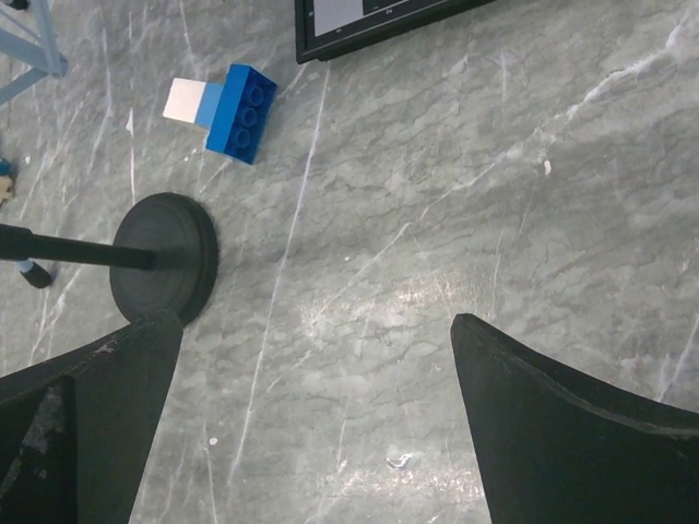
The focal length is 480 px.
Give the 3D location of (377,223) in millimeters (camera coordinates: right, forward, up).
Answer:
(17, 302, 25)

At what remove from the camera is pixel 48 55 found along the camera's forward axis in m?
0.405

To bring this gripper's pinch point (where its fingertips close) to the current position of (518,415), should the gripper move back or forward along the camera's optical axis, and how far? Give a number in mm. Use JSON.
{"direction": "back", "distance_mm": 52}

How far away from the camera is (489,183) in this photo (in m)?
0.272

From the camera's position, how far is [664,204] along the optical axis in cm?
23.2

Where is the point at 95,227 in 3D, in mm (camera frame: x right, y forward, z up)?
(-244, 444, 33)

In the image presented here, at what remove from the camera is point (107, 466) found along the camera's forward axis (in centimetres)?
10.0

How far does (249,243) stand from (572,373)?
0.933 feet

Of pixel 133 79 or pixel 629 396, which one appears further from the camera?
pixel 133 79

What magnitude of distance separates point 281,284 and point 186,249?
0.084 m

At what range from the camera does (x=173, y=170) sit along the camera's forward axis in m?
0.398

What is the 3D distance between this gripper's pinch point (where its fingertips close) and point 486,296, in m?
0.146

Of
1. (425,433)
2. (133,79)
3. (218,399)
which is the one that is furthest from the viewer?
(133,79)

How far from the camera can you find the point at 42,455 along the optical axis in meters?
0.078

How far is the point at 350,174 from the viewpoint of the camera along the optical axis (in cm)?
31.6

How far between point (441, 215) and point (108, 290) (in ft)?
1.030

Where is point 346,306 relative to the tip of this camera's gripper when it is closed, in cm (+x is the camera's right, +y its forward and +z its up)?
(1.0, 15.8, -1.1)

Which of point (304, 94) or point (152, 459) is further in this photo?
point (152, 459)

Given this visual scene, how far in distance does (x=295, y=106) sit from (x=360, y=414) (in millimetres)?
218

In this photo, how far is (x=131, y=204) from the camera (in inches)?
16.56

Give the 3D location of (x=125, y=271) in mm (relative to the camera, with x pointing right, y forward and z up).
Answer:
(-188, 388, -8)

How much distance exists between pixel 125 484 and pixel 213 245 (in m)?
0.267

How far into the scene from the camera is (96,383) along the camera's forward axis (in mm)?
95

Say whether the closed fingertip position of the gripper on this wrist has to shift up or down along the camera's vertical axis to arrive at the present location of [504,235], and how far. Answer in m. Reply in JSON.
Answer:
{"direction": "up", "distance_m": 0.033}

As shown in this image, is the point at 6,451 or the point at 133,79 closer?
the point at 6,451

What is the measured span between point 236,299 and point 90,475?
0.260m

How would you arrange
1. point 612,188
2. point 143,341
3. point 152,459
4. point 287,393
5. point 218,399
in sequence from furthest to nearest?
point 152,459
point 218,399
point 287,393
point 612,188
point 143,341
